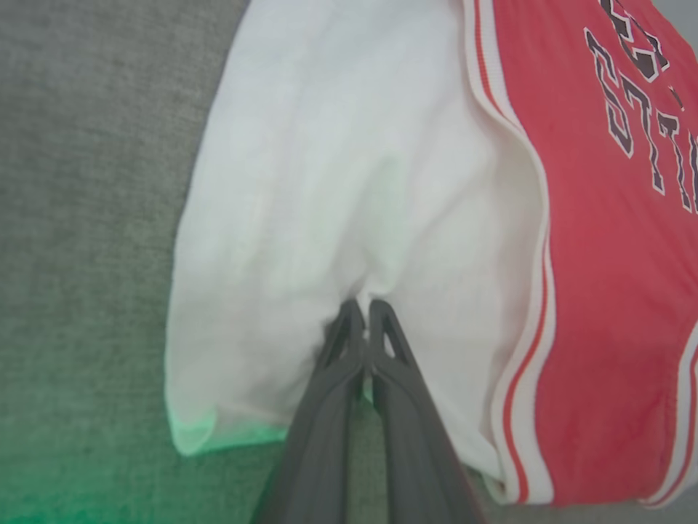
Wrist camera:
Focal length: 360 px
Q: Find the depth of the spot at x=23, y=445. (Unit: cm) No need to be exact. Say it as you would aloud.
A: six centimetres
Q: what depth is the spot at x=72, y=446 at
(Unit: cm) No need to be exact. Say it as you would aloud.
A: seven centimetres
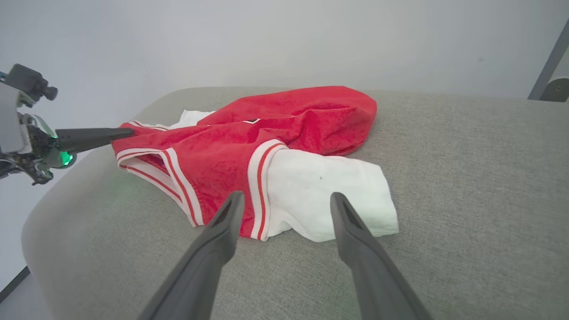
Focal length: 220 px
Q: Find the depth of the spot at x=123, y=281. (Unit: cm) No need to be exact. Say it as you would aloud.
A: twenty-four centimetres
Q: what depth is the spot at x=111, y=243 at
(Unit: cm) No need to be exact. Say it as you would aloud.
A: twenty-eight centimetres
